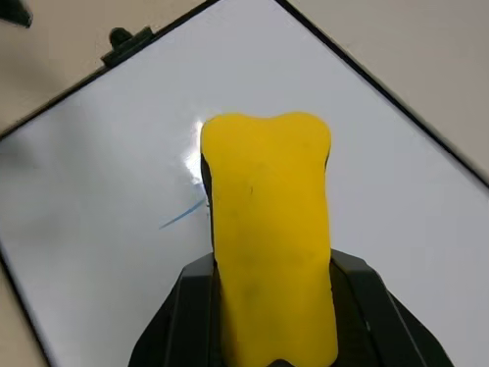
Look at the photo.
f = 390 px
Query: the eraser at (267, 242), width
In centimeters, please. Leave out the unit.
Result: 2.7
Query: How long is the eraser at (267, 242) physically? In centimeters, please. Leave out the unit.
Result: 6.0
